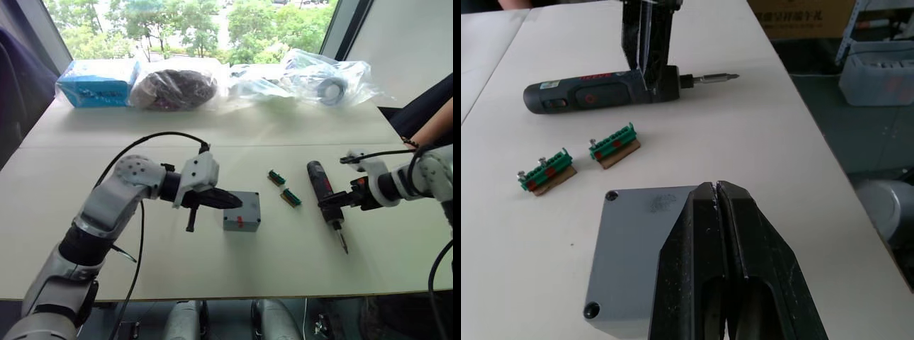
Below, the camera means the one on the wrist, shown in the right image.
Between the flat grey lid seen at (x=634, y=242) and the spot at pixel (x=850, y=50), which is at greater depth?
The spot at pixel (x=850, y=50)
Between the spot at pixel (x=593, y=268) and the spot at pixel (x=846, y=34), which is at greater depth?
The spot at pixel (x=846, y=34)
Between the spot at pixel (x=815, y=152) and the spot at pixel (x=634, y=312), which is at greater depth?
The spot at pixel (x=815, y=152)
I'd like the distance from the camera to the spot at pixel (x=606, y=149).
Approximately 26.4 cm
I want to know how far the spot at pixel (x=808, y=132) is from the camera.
Approximately 27.6 cm
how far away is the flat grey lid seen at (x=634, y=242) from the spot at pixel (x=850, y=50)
Approximately 145.2 cm
